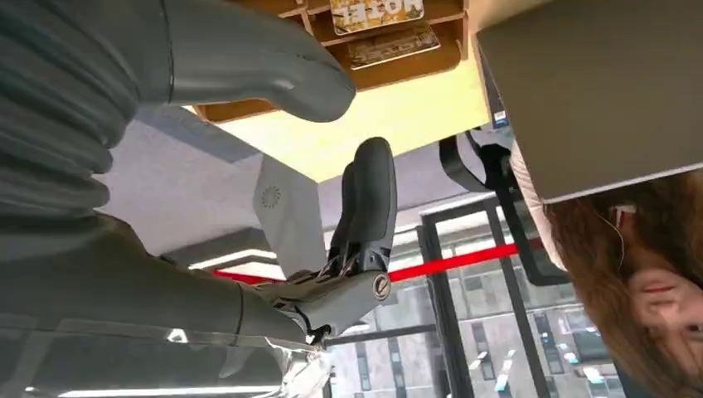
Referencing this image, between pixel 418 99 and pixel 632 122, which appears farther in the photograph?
pixel 418 99

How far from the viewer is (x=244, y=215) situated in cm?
266.0

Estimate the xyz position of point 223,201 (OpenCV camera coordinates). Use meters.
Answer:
(-0.867, 0.003, 2.409)

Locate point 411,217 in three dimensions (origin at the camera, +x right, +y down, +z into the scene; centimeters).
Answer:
(52.8, 14.5, 320.4)

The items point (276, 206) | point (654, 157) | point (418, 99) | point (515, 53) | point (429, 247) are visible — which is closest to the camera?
point (654, 157)

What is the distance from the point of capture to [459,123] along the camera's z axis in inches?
24.04

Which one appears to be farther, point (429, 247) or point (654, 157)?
point (429, 247)

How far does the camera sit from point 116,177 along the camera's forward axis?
1.924m

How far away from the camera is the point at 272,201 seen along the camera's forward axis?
4.575 feet

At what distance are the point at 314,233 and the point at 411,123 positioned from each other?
3.067 ft

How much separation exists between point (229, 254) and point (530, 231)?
2.414m

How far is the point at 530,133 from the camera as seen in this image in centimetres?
29.3

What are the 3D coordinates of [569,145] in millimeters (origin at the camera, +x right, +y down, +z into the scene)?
(164, -42, 269)

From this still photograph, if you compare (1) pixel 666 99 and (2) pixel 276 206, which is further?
(2) pixel 276 206

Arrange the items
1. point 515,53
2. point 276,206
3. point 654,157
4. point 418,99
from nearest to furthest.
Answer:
point 654,157
point 515,53
point 418,99
point 276,206

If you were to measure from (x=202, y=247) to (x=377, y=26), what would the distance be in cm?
309.4

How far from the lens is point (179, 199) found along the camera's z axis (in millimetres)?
2272

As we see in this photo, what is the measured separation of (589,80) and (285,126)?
0.376 metres

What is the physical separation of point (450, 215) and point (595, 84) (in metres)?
3.013

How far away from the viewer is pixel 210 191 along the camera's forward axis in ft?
7.374

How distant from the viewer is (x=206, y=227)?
275.9 cm

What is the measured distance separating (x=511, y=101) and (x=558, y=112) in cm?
4.4

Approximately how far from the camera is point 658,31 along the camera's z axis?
0.954 ft
